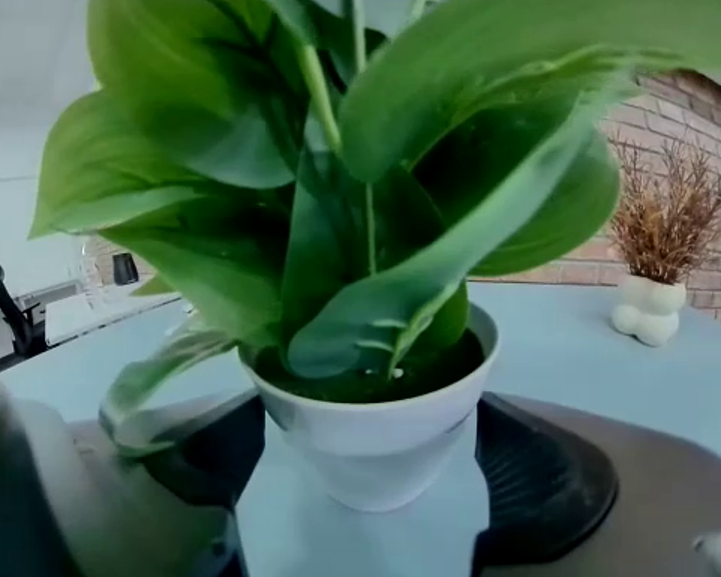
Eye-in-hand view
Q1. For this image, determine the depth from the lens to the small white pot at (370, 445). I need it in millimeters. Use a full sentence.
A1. The small white pot at (370, 445) appears at a camera distance of 55 mm.

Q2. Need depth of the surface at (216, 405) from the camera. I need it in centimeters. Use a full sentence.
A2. From where the picture was taken, the surface at (216, 405) is about 6.4 cm away.

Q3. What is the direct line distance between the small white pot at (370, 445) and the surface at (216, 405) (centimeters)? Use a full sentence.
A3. The small white pot at (370, 445) and the surface at (216, 405) are 5.2 cm apart.

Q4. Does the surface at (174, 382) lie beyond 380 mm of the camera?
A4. No.

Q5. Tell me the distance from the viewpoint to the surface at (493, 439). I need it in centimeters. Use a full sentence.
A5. The z-distance from the camera to the surface at (493, 439) is 6.1 cm.

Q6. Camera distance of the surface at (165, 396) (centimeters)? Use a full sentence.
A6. From the lens, the surface at (165, 396) is about 16.9 cm away.

